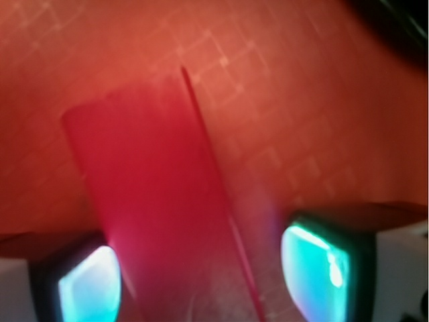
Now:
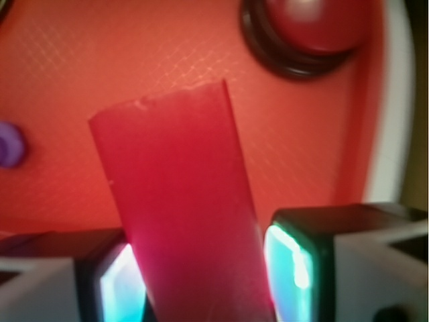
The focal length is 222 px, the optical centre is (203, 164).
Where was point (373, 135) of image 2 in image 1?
out of view
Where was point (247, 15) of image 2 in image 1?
out of view
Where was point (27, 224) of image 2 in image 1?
out of view
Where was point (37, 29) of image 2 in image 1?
out of view
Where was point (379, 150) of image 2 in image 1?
out of view
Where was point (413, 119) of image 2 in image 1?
out of view
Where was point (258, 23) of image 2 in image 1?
out of view
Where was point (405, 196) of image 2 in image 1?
out of view
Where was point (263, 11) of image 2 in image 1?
out of view
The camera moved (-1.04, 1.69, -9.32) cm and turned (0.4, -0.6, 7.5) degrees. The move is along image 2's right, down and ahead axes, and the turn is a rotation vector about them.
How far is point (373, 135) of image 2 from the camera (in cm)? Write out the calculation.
Match in image 1: out of view, so can't triangulate
Depth by eye: about 15.0 cm
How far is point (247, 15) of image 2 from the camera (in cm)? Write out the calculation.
Match in image 1: out of view, so can't triangulate
Depth by eye: about 14.3 cm
